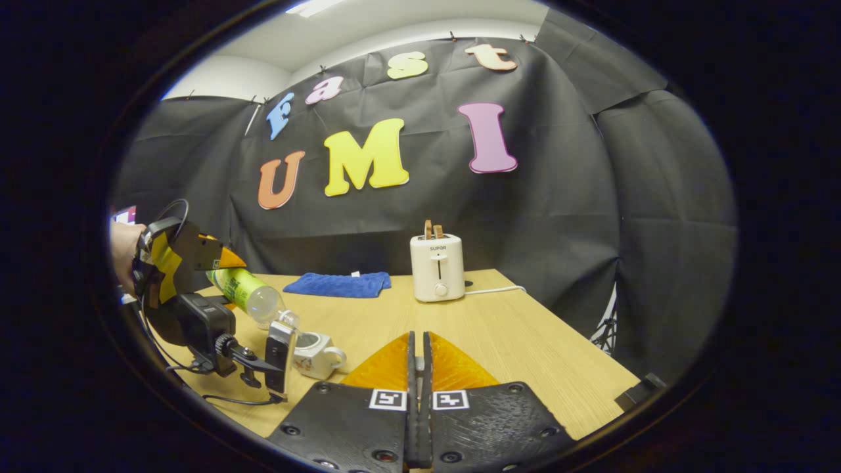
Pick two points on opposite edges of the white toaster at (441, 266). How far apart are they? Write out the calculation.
Physical size ≈ 12.0 cm
Edge pixels: (412, 269), (462, 265)
Size in pixels = √((462 − 412)² + (269 − 265)²) = 50 px
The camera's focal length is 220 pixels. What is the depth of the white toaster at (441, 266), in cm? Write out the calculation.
Depth = focal length × physical size ÷ size in pixels = 220 × 12.0 ÷ 50 = 52.8 cm
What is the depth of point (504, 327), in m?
0.343
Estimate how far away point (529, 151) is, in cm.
59.1
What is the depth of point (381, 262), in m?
0.810
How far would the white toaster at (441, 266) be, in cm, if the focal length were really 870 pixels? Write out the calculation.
Depth = focal length × physical size ÷ size in pixels = 870 × 12.0 ÷ 50 = 208.8 cm
